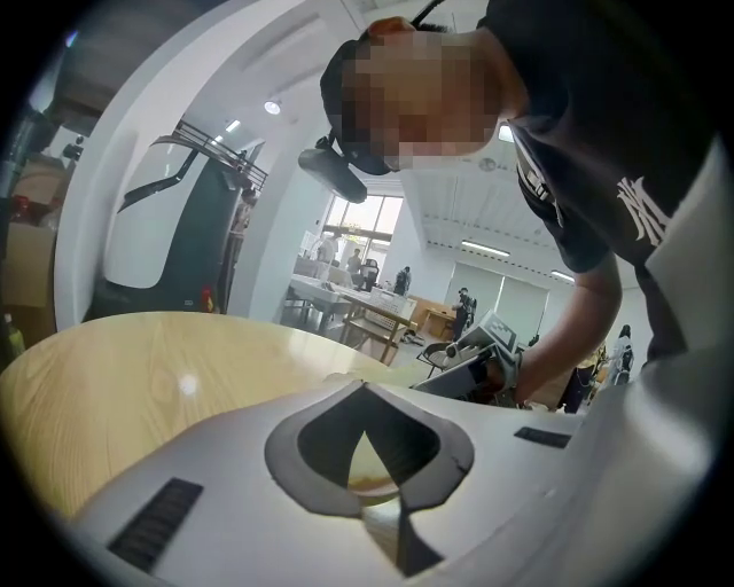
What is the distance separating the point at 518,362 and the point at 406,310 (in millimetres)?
880

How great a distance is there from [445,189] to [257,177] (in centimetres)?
618.4

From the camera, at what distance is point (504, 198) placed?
2.118 meters

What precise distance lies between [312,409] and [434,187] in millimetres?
3320

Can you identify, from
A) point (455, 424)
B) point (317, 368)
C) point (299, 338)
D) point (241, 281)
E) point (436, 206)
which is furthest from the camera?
point (436, 206)

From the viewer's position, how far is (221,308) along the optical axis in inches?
39.75

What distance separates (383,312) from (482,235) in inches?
149.58

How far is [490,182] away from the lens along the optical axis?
1740 mm

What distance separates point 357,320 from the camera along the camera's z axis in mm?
938

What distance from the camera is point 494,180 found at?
166.9 centimetres

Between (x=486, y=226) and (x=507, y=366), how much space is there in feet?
13.338

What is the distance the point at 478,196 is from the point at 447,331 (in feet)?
11.806

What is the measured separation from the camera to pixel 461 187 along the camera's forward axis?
2308 millimetres

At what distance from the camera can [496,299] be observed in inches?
182.21

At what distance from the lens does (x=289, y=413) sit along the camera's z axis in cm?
6.8

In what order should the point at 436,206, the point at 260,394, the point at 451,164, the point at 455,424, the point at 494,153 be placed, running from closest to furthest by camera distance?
the point at 455,424 < the point at 260,394 < the point at 494,153 < the point at 451,164 < the point at 436,206

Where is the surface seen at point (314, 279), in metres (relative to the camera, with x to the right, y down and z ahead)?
(-0.394, -0.119, 1.279)

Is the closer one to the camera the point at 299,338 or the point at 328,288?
the point at 299,338

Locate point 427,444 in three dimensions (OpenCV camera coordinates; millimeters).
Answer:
(27, 66, 60)

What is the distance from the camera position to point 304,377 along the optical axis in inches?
9.62

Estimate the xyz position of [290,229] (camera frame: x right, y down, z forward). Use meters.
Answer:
(-0.374, -0.320, 0.784)

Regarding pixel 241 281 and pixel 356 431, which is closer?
pixel 356 431

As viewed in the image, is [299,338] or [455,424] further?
[299,338]
